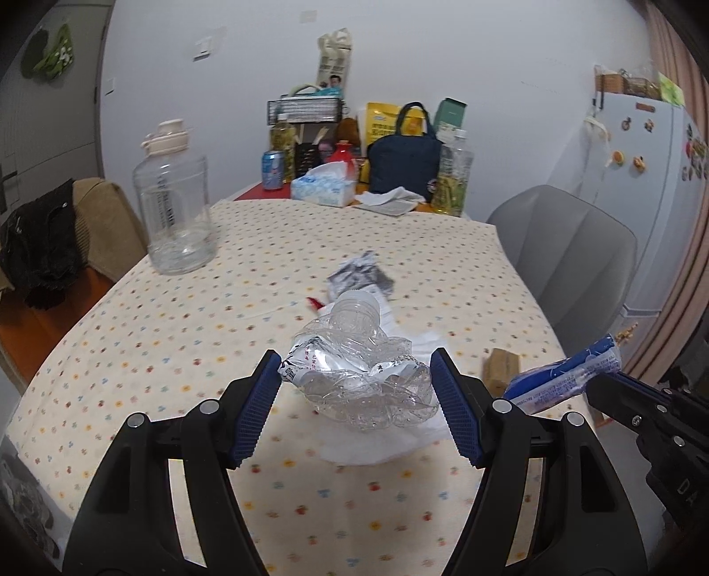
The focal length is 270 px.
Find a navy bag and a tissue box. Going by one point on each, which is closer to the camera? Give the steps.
Navy bag: pixel (405, 166), depth ~ 68.8 cm
Tissue box: pixel (323, 188), depth ~ 60.1 cm
Comparison: 60.1 < 68.8
Closer to the camera: tissue box
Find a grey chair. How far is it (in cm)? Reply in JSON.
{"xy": [571, 252], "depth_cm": 54.8}
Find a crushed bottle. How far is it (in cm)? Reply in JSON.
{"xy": [354, 376], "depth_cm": 10.2}
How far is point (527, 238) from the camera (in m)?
0.660
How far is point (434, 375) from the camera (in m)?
0.111
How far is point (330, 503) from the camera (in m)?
0.143
